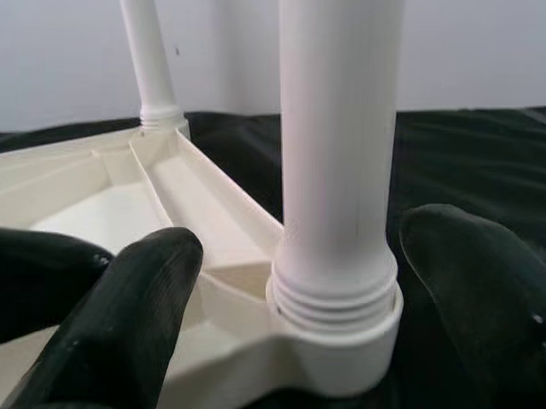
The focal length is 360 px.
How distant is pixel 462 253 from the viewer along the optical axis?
0.076m

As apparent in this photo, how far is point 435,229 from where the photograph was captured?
0.087 metres

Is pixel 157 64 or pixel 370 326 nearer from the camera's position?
pixel 370 326

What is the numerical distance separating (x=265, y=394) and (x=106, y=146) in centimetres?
30.3

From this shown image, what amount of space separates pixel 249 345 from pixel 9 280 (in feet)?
0.243

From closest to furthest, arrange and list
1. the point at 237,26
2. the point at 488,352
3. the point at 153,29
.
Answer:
the point at 488,352 → the point at 153,29 → the point at 237,26

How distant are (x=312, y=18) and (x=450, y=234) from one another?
64 millimetres

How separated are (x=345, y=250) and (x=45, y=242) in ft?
0.279

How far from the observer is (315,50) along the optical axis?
0.315 feet

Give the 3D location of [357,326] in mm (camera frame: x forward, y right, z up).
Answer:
(121, 28, -41)

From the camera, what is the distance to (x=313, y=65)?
0.098 metres

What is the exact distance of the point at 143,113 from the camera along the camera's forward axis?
39.1 cm

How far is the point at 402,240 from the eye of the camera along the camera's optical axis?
4.00 inches

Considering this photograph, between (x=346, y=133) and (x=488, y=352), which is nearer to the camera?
(x=488, y=352)

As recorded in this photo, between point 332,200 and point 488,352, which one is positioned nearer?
point 488,352

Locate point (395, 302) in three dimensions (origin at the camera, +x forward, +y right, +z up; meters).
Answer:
(0.130, 0.044, -0.035)

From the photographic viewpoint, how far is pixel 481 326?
0.069 meters

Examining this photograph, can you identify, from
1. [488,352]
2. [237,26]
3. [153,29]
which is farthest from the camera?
[237,26]

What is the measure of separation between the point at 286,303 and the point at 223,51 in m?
0.479

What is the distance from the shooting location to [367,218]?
0.114 m

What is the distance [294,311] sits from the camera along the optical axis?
0.124 m

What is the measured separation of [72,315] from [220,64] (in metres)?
0.521

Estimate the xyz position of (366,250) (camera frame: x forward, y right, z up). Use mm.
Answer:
(118, 31, -15)
